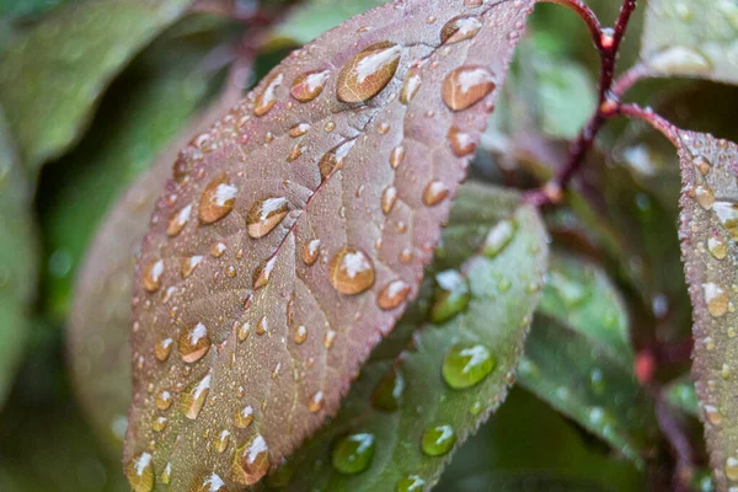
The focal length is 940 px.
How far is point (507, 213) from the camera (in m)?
0.091
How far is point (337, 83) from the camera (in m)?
0.071
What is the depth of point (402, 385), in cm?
8.1
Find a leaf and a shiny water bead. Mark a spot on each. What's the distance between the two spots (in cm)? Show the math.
Leaf: at (588, 358), depth ≈ 9.0 cm
Shiny water bead: at (368, 73), depth ≈ 7.1 cm
Difference in the image plane ≈ 3.2 cm
Depth difference = 9.0 − 7.1 = 1.9 cm
Total distance = √(difference in the image plane² + depth difference²) = √(3.2² + 1.9²) = 3.7 cm
